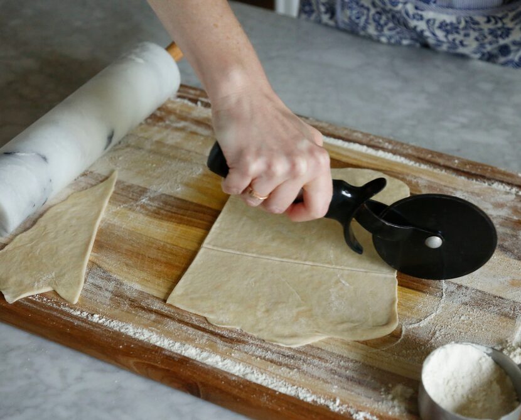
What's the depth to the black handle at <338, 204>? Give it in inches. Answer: 26.5in
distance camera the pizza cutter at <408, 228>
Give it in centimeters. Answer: 65.7cm
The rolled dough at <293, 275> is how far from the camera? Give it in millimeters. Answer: 688mm
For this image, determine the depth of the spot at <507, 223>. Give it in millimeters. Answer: 735mm
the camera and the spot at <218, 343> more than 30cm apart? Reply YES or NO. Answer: YES
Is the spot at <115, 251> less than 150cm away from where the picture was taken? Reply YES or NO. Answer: YES
